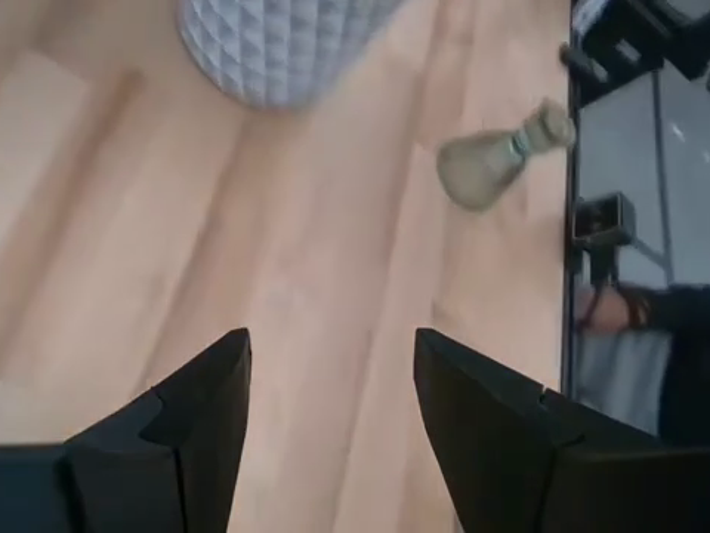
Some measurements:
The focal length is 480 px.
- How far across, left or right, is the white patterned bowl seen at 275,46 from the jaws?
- 0.021 m to the left.
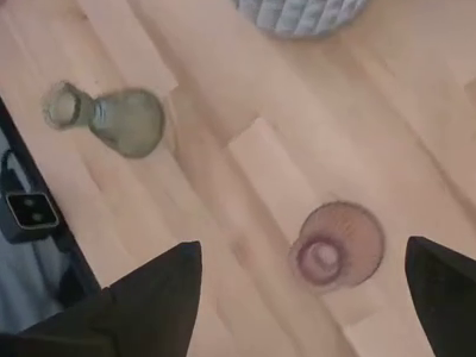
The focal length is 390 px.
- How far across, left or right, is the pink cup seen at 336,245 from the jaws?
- 0.029 m to the right.
